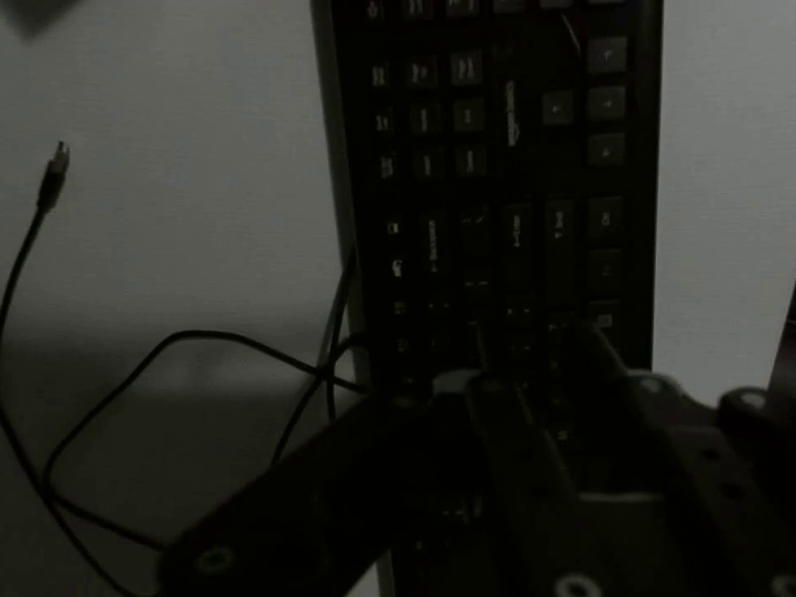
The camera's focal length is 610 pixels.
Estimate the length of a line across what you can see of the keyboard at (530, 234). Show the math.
Actual size ≈ 15.1 cm
Edges: (342, 234), (654, 234)
Size in the image = 654 − 342 = 312 px
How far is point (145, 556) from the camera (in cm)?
40.1
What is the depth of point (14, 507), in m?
0.41
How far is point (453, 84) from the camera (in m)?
0.26
